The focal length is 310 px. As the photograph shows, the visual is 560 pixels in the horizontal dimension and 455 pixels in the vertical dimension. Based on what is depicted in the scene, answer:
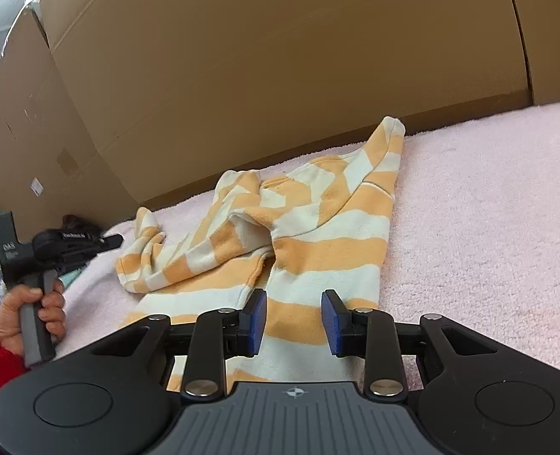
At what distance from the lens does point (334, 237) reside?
0.186 meters

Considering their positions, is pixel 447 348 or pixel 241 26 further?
pixel 241 26

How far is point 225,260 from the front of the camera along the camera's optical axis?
23.5 centimetres

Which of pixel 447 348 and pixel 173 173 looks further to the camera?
pixel 173 173

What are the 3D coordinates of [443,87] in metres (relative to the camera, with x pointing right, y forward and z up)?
(0.169, 0.275, 0.147)

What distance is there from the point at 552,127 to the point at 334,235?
24.3cm

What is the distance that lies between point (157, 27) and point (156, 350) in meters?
0.394

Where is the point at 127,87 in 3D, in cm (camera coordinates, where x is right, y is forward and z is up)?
(-22.4, 38.8, 20.2)

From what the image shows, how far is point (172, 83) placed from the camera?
1.203 feet

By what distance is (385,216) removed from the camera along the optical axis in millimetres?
198

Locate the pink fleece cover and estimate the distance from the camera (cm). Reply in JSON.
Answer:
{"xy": [504, 219], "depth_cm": 15.5}

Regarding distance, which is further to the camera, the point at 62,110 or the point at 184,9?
the point at 62,110

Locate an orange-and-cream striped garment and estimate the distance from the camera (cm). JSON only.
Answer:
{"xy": [293, 232], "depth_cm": 20.2}

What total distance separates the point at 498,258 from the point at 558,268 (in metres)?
0.035

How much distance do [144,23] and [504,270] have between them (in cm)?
45.1

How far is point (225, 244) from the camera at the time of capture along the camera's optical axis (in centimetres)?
23.6

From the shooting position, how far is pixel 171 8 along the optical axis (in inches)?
11.73

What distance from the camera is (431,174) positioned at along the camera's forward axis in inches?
9.24

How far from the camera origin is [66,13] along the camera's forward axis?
0.331 metres
